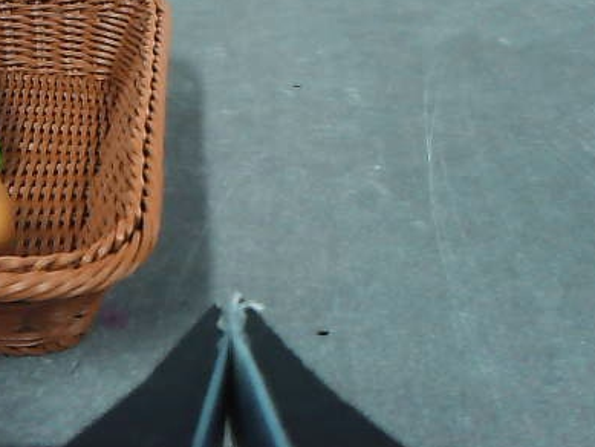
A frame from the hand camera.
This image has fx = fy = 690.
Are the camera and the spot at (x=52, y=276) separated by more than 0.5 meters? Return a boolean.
False
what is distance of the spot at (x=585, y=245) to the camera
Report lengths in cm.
37.5 centimeters.
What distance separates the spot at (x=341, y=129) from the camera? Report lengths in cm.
44.7 centimeters.
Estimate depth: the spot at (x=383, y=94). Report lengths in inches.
19.5 inches.
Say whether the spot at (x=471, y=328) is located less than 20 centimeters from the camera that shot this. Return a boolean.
False
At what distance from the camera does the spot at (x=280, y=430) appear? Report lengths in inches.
3.3 inches.
